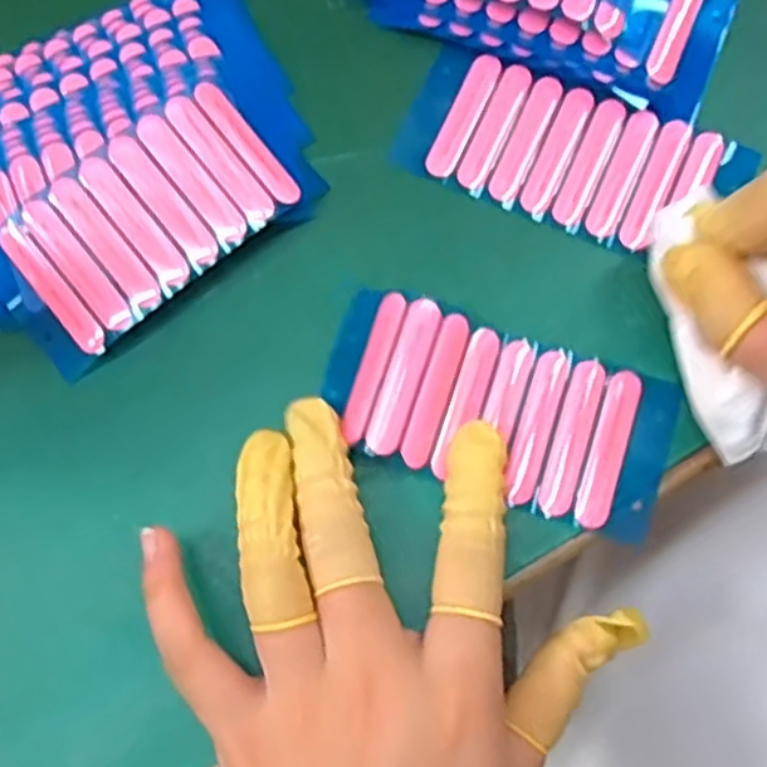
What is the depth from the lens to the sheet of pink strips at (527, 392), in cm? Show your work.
Edge pixels: (331, 352), (666, 470)
Real size across the view ~ 11.5 cm
Size in pixels = sqrt((666 - 331)**2 + (470 - 352)**2) = 355 px
Focal length ~ 850 px
Distance from the camera = focal length * real size / size in pixels = 850 * 11.5 / 355 = 27.5 cm
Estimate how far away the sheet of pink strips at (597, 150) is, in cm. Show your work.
Edge pixels: (428, 73), (743, 183)
Real size across the view ~ 11.7 cm
Size in pixels = sqrt((743 - 428)**2 + (183 - 73)**2) = 334 px
Distance from the camera = focal length * real size / size in pixels = 850 * 11.7 / 334 = 29.8 cm
